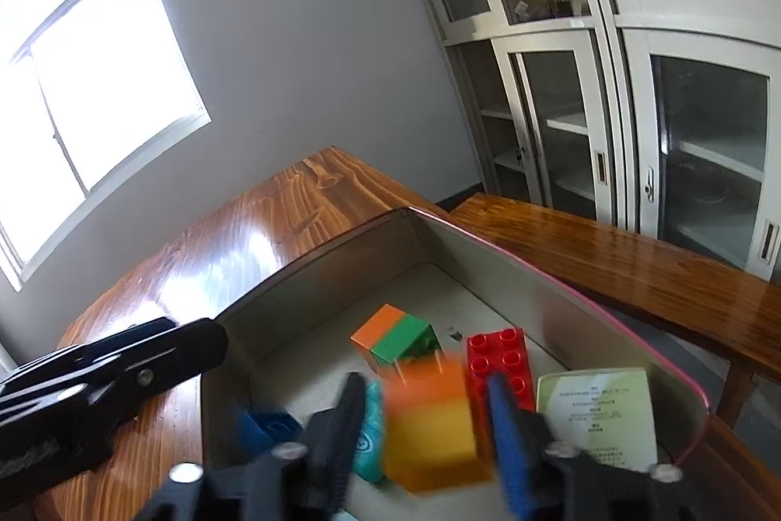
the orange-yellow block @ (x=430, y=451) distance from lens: 96 millimetres
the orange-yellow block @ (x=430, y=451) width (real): 27 millimetres
